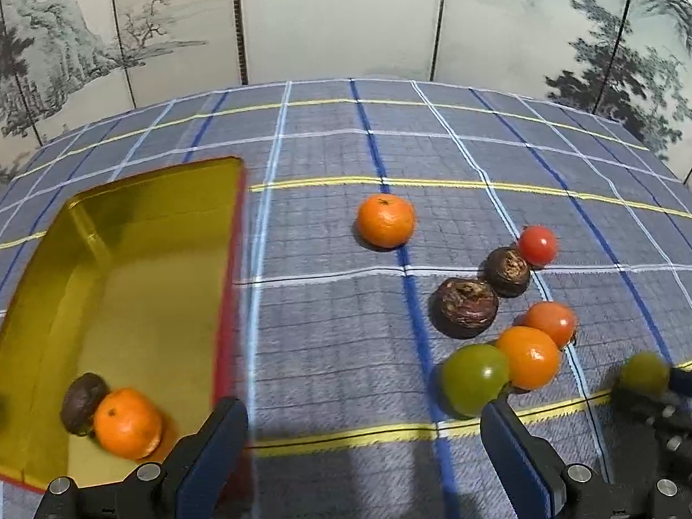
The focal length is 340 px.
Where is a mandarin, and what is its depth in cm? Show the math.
Pixel: (385, 220)
Opposite edges: (357, 216), (415, 229)
Size in the image = √((415 - 357)² + (229 - 216)²) = 59 px
Actual size ≈ 4.1 cm
Depth = focal length · actual size / size in the image = 340 · 4.1 / 59 = 23.6 cm
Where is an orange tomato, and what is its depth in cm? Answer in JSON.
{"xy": [528, 357], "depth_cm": 16.7}
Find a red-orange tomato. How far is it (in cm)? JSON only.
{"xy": [552, 322], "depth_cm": 18.3}
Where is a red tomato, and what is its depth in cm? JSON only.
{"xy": [538, 245], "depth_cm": 22.8}
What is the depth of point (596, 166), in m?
0.38
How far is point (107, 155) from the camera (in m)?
0.35
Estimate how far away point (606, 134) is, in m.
0.48
